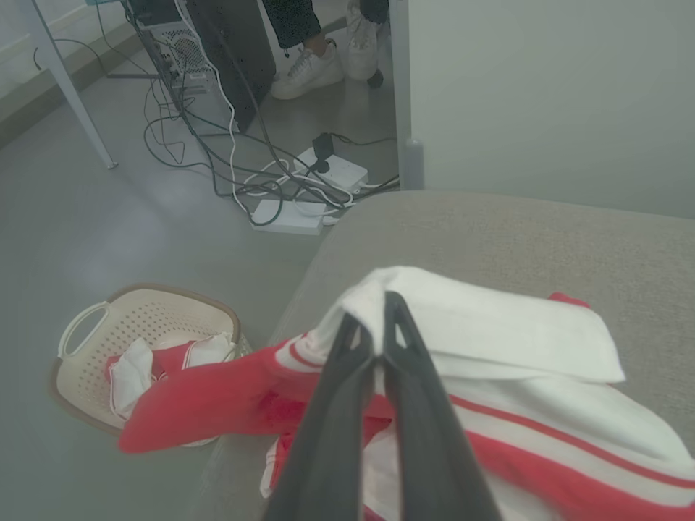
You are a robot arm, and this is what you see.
Estimate, in the real 3D scene, the distance from point column 171, row 53 to point column 600, row 181. Give it in m. Round it. Answer in JSON. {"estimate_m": 1.24}
I want to know how far the garment seen at column 501, row 347 is from the camera. Give it in m. Round it. Answer in JSON. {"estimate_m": 0.12}
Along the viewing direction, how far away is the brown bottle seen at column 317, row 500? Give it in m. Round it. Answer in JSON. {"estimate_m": null}
